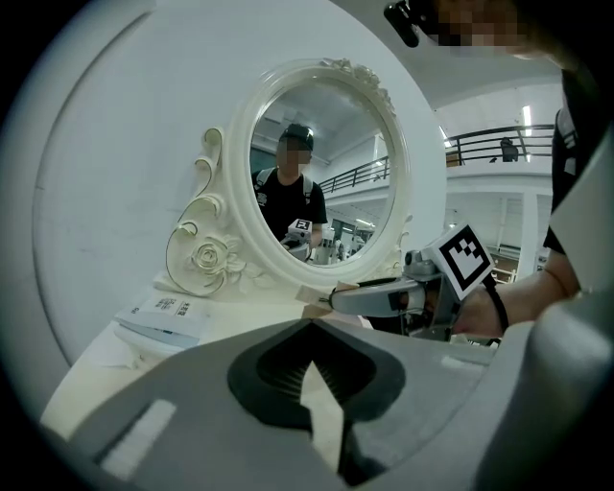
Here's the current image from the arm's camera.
**Compare pixel column 211, row 149 with pixel column 345, row 302: which one is closer to the camera? Format: JSON**
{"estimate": "pixel column 345, row 302"}

**Compare pixel column 263, row 274 with pixel column 432, row 172: which one is closer to the camera? Format: JSON**
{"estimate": "pixel column 263, row 274"}

**Compare pixel column 433, row 327 with pixel column 391, row 145: which one is closer to the camera? Format: JSON**
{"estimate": "pixel column 433, row 327"}

**How far is pixel column 245, row 153 from where the picture was taken (centimeters)? Round it. Format: JSON**
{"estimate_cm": 22}

